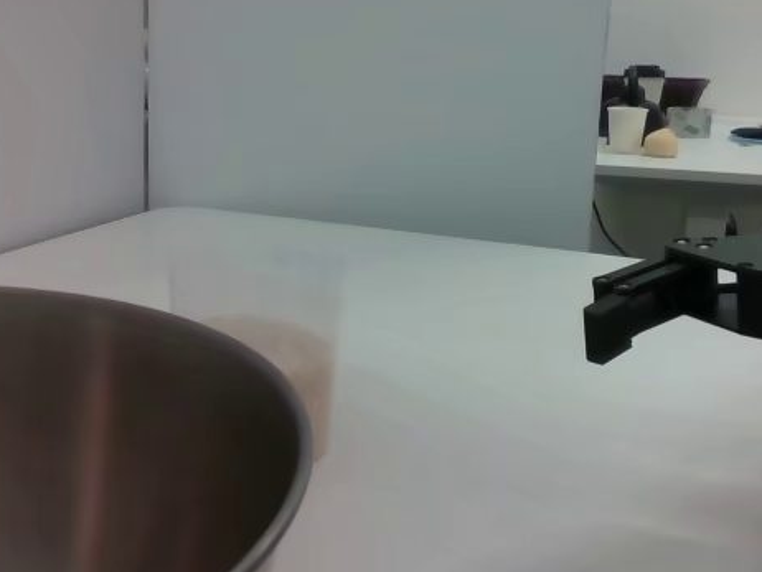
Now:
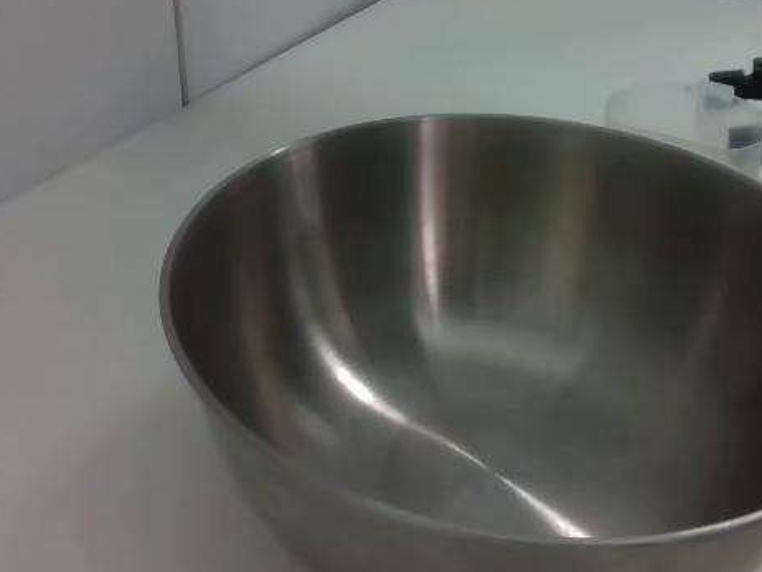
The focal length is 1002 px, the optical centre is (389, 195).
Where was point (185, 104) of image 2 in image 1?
out of view
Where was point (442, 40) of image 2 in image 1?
[99, 271]
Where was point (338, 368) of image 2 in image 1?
out of view
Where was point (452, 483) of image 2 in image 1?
out of view
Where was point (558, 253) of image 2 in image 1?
[86, 411]
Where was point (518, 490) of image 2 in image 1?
out of view
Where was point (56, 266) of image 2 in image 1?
out of view
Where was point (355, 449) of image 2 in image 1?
out of view
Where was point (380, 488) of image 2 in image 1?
out of view
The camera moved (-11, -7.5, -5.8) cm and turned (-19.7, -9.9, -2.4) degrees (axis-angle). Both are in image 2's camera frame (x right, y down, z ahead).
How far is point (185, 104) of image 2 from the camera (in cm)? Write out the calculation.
In image 1: out of view, so can't triangulate
Depth ≈ 61.5 cm
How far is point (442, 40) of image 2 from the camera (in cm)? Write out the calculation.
In image 1: (99, 271)
Lens distortion: small
Corrected for the turn = (99, 271) rotated by (19.7, 9.9, 2.4) degrees = (279, -86)
Parallax in x = 279 - 442 = -163 px
Pixels from centre = 279 - 389 = -110 px
Depth = (focal length * move right - pixels from centre * move ahead) / parallax = (1002 * (-11) - (-110) * (-5.8)) / (-163) = (-11022 - 638) / (-163) = -11660 / (-163) = 71.5 cm
